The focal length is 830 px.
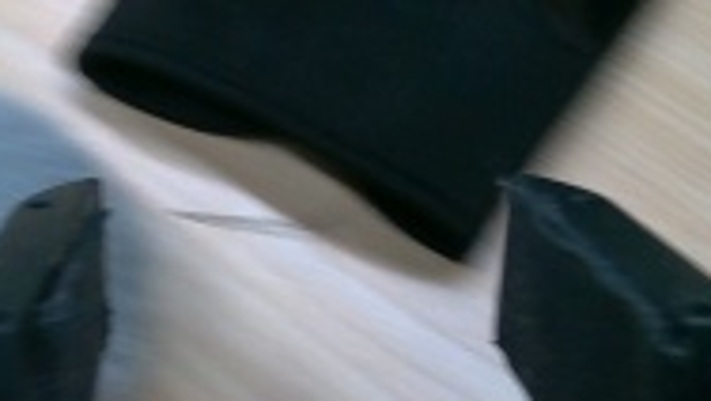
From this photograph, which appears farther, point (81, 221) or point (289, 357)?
point (289, 357)

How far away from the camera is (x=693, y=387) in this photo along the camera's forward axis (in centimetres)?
7.4

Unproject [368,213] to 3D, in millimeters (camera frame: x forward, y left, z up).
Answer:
(159, -2, -2)

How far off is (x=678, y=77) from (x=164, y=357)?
12.3cm

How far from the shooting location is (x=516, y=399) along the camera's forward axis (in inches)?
5.72

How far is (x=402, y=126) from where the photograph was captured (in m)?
0.153

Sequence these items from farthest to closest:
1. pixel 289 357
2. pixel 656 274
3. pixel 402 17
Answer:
pixel 402 17, pixel 289 357, pixel 656 274

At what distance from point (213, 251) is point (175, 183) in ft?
0.054

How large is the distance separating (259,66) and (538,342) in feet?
0.269

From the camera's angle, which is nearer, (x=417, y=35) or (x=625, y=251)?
(x=625, y=251)

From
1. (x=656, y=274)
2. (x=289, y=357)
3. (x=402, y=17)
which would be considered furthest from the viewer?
(x=402, y=17)

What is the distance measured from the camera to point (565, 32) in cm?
17.3

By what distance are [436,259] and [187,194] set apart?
48 millimetres

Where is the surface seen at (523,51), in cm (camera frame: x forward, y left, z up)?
(16.8, -3.2, 3.0)

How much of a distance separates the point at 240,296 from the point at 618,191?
0.252 feet

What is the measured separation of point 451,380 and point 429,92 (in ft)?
0.172

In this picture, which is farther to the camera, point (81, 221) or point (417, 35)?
point (417, 35)

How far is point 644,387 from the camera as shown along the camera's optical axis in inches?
2.96

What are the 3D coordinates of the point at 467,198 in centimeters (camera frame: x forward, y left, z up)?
(15.2, -1.9, 0.0)

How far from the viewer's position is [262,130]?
16.3 centimetres

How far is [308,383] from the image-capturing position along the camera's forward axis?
0.142 metres

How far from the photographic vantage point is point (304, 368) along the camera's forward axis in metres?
0.143

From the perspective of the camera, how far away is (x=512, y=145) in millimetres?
160
